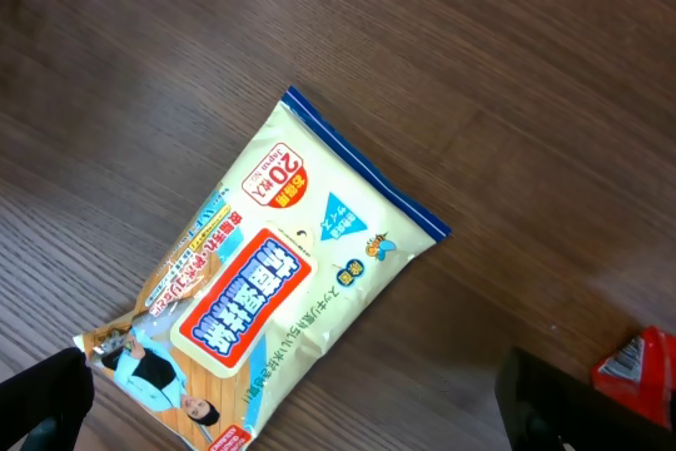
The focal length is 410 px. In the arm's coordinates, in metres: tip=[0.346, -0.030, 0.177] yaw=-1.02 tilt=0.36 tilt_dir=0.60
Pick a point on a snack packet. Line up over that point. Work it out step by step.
Snack packet: at (307, 232)
Where the gripper would land: (298, 255)
Error right in the image ≈ 0.005 m
Error up in the image ≈ 0.014 m
Image right, in the arm's axes = (cos(yaw), sin(yaw)) = (cos(-1.02), sin(-1.02)) = (0.523, -0.852)
Image up, in the arm's axes = (-sin(yaw), cos(yaw)) = (0.852, 0.523)
Move = error right × image right + error up × image up = 0.005 × (0.523, -0.852) + 0.014 × (0.852, 0.523) = (0.015, 0.003) m
New position = tip + move = (0.346, -0.030) + (0.015, 0.003) = (0.361, -0.027) m
Length of the move = √(0.015² + 0.003²) = 0.015 m
Already lined up (within 0.02 m)? 0.015 < 0.02, so yes
